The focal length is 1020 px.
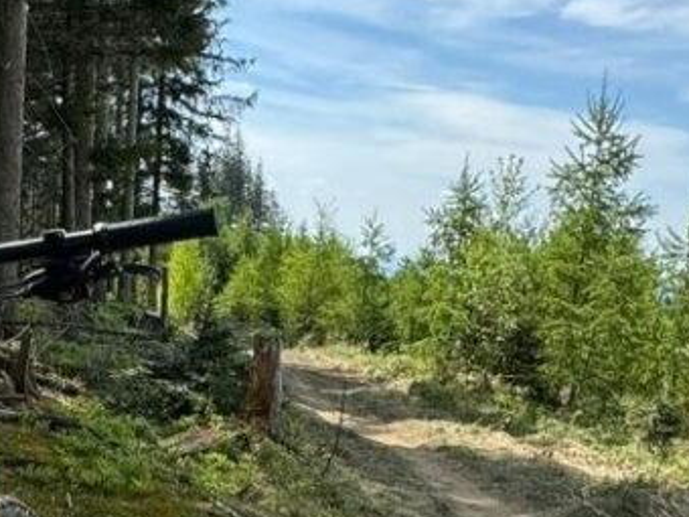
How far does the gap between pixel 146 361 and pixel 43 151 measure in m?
10.5

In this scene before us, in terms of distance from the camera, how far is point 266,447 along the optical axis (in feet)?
35.4

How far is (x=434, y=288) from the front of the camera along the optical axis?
23.8m

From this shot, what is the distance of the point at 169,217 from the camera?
1.91 meters

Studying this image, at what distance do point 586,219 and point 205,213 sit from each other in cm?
1823

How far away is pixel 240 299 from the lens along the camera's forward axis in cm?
4069

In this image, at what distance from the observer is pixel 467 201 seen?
25.1 metres

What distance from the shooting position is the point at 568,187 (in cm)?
1981

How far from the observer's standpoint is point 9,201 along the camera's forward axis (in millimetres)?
13790

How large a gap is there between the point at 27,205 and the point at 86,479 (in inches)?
831

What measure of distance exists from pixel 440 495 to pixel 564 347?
7044mm

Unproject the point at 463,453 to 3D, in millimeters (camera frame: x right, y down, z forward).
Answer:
(1665, 2861, 15197)

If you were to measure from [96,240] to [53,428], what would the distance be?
25.0ft

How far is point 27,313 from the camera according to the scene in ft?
40.4

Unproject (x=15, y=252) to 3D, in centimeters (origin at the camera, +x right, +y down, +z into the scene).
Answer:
(-65, -1, 194)

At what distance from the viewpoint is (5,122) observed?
44.9 feet

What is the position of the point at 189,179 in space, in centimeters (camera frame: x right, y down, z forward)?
(-459, -228, 2940)

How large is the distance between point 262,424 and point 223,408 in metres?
0.69
